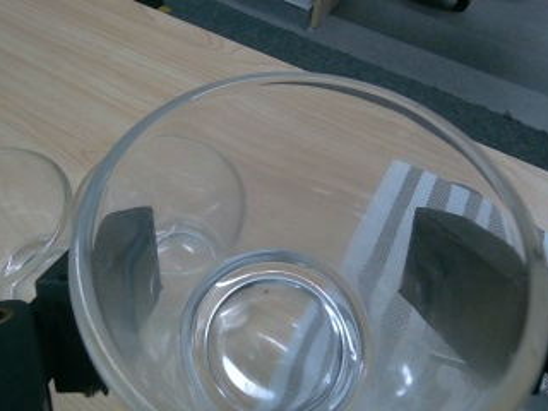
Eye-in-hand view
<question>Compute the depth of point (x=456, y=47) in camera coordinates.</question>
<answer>1464 mm</answer>
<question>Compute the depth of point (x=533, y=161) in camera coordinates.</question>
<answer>1164 mm</answer>
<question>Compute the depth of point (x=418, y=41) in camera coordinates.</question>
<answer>1461 mm</answer>
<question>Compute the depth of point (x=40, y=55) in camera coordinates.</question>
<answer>329 mm</answer>
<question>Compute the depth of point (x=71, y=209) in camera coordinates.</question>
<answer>152 mm</answer>
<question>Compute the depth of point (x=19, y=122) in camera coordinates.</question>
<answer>282 mm</answer>
